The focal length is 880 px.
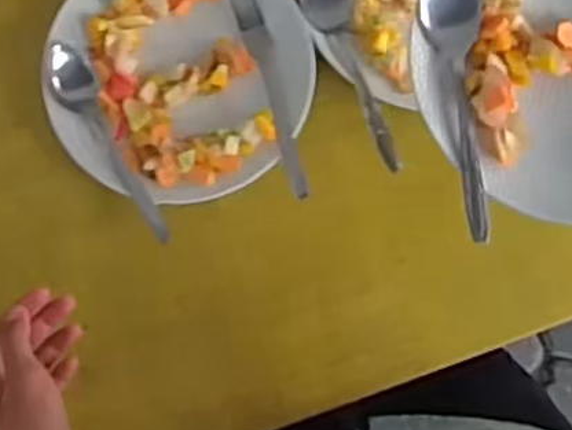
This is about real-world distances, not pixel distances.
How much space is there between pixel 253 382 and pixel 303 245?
0.110 meters

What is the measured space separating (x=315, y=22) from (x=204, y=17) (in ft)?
0.287

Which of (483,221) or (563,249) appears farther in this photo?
(563,249)

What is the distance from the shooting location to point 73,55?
654mm

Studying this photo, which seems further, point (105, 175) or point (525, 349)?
point (525, 349)

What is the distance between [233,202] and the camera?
2.205 feet

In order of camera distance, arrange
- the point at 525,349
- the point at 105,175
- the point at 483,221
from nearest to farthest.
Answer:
the point at 483,221 < the point at 105,175 < the point at 525,349

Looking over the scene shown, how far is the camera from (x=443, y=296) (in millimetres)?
671

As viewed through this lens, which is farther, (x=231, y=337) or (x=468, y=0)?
(x=231, y=337)

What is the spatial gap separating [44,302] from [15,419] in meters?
0.084

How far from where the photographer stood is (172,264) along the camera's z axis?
2.216 feet

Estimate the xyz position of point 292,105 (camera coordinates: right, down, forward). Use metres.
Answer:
(0.005, -0.084, 0.670)

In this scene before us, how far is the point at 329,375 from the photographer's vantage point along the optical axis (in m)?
0.677

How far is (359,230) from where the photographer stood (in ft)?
2.198

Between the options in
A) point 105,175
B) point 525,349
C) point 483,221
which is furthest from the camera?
point 525,349

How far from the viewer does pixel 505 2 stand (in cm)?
53.7

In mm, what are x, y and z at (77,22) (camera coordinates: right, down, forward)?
(-162, -149, 676)

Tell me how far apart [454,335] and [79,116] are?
32.8 centimetres

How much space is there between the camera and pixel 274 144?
0.663 meters

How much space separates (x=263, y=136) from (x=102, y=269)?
0.159m

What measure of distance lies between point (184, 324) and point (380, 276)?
0.152 meters

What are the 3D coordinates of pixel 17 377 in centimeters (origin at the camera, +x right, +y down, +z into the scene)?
(-15.3, 9.2, 50.8)

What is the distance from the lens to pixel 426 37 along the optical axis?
533 millimetres
